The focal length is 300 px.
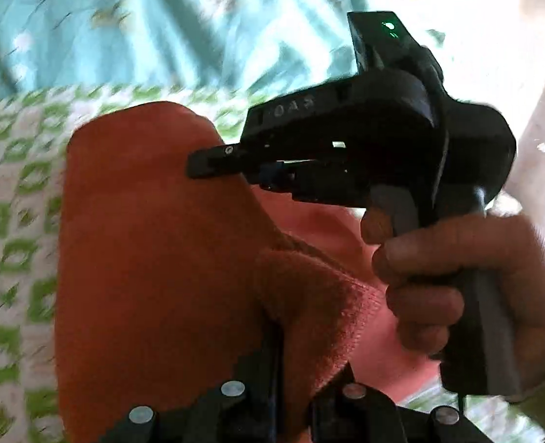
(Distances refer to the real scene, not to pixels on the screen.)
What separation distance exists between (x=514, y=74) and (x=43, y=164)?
1452mm

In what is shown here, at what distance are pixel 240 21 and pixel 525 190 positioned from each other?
68.86 inches

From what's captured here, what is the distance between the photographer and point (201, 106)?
1.177 ft

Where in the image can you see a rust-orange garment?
(153,268)

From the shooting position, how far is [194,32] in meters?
0.324

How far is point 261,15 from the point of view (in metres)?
0.335

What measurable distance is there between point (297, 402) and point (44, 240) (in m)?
0.280

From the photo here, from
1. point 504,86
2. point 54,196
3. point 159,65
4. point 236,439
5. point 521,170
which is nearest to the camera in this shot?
point 236,439

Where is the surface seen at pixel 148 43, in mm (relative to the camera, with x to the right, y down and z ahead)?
(-161, -232, 314)

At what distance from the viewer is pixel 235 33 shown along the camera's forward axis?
0.338 meters

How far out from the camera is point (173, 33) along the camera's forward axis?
31.9cm

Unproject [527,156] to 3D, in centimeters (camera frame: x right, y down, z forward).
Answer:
(140.5, -41.5, 120.2)

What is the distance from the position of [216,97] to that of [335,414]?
0.384m

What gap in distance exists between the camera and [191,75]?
367 millimetres

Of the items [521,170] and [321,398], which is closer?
[321,398]

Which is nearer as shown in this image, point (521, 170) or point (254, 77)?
point (254, 77)

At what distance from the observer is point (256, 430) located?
0.059 m

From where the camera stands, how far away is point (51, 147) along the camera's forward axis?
0.919 ft
